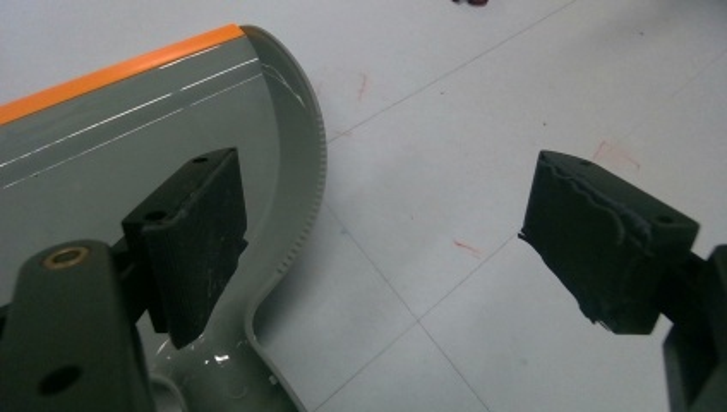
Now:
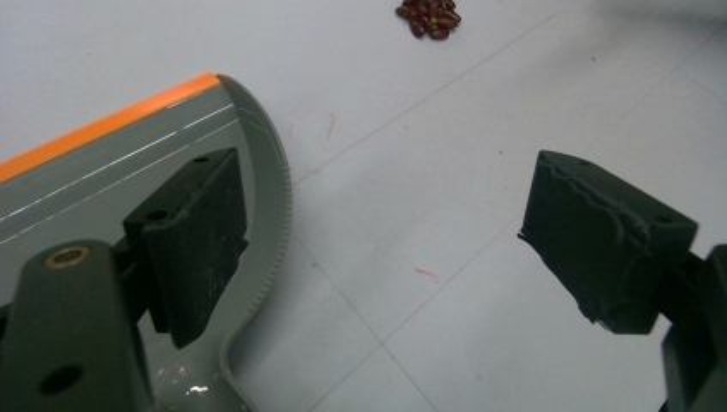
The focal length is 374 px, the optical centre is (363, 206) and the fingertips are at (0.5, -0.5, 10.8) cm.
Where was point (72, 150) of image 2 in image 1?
[80, 96]
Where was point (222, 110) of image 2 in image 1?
[245, 64]
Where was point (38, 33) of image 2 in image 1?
out of view
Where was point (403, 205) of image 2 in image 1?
[441, 173]
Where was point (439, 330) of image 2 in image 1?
[480, 309]
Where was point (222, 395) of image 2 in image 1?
[245, 365]
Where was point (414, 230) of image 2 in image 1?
[452, 201]
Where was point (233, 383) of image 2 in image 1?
[259, 351]
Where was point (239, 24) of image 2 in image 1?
out of view
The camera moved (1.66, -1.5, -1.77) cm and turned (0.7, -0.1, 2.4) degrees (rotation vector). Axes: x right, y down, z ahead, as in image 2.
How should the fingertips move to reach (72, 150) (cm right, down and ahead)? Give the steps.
Match in image 1: (80, 96)
Lens distortion: small
With the camera's turn undone = (80, 96) rotated by (-0.7, 0.1, -2.4) degrees = (78, 113)
Parallax in y = 113 - 150 = -37 px
Pixels from centre = 113 - 206 = -93 px
Depth = (focal length · move down - pixels from centre · move ahead) / parallax = (374 · (-1.5) - (-93) · (-1.77)) / (-37) = (-561 - 164.61) / (-37) = -725.61 / (-37) = 19.6 cm
Right of the camera ≈ -15.5 cm
Down from the camera ≈ -3.0 cm
Offset = (right, down, depth) - fingertips = (-15.5, -3.0, 19.6) - (0.5, -0.5, 10.8) = (-16.0, -2.5, 8.8) cm
Would the fingertips close on that exact spot? no
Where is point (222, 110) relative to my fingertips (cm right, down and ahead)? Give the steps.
Match in image 1: (245, 64)
Lens distortion: small
With the camera's turn undone = (245, 64) rotated by (-0.7, 0.1, -2.4) degrees = (241, 74)
Parallax in y = 74 - 110 = -36 px
Pixels from centre = 74 - 206 = -132 px
Depth = (focal length · move down - pixels from centre · move ahead) / parallax = (374 · (-1.5) - (-132) · (-1.77)) / (-36) = (-561 - 233.64) / (-36) = -794.64 / (-36) = 22.1 cm
Right of the camera = (x - centre x) · depth / focal length = (222 - 363) · 22.1 / 374 = -8.3 cm
Down from the camera = (y - centre y) · depth / focal length = (110 - 206) · 22.1 / 374 = -5.7 cm
Offset = (right, down, depth) - fingertips = (-8.3, -5.7, 22.1) - (0.5, -0.5, 10.8) = (-8.8, -5.2, 11.3) cm
Would the fingertips close on that exact spot? no
